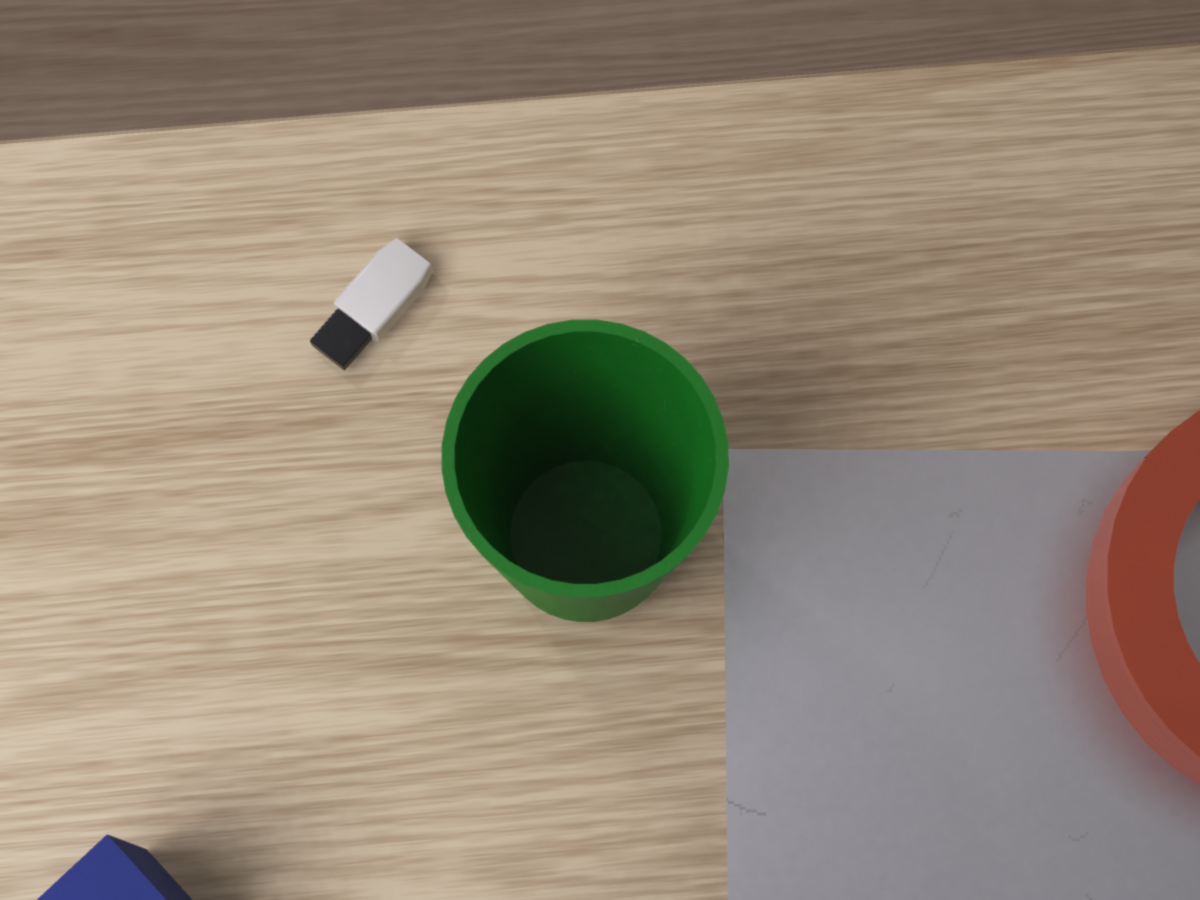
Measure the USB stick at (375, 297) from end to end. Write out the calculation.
Real span ~ 3.8 cm
Edges: (326, 356), (415, 252)
Span in the image = sqrt((415 - 326)**2 + (356 - 252)**2) = 137 px
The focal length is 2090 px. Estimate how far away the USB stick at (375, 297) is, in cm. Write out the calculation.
Distance from the camera = focal length * real span / span in the image = 2090 * 3.8 / 137 = 58.0 cm
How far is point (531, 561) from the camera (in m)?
0.554
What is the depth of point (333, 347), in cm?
56.7
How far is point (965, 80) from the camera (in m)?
0.595
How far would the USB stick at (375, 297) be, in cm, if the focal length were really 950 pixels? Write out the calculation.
Distance from the camera = focal length * real span / span in the image = 950 * 3.8 / 137 = 26.4 cm
